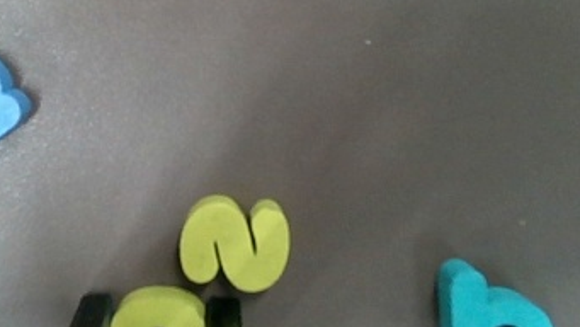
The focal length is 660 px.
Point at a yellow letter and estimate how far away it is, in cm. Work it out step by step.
Location: (215, 232)
Edges: (181, 240), (288, 248)
Size in pixels = √((288 - 181)² + (248 - 240)²) = 107 px
Physical size ≈ 2.5 cm
Depth = focal length × physical size / size in pixels = 660 × 2.5 / 107 = 15.4 cm
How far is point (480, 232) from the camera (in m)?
0.16
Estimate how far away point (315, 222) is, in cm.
15.8
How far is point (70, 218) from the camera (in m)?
0.16
